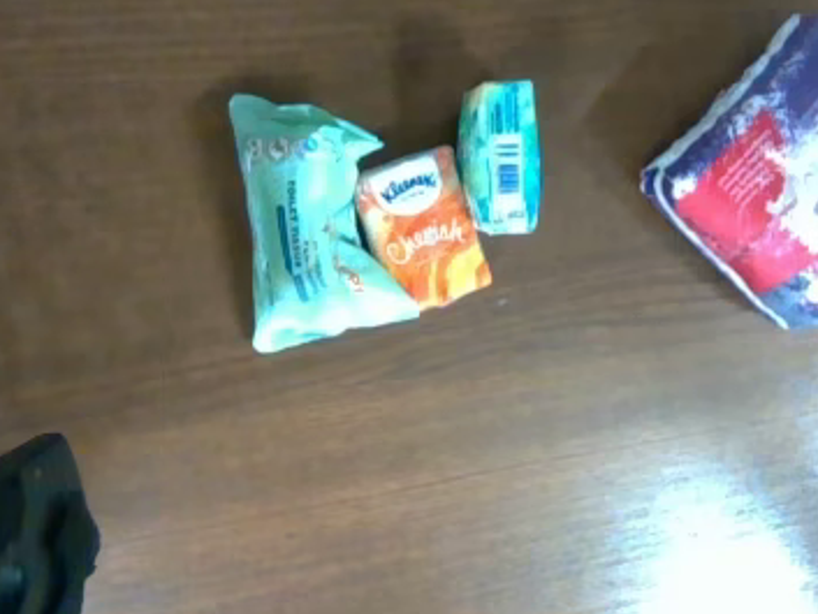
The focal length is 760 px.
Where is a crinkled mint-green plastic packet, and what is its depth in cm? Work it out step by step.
Location: (325, 288)
Opposite edges: (313, 106), (336, 332)
Size in pixels = sqrt((336 - 313)^2 + (332 - 106)^2) = 227 px
Actual size ≈ 11.0 cm
Depth = focal length * actual size / size in pixels = 760 * 11.0 / 227 = 36.8 cm
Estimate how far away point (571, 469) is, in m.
0.429
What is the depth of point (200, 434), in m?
0.386
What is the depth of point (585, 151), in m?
0.425
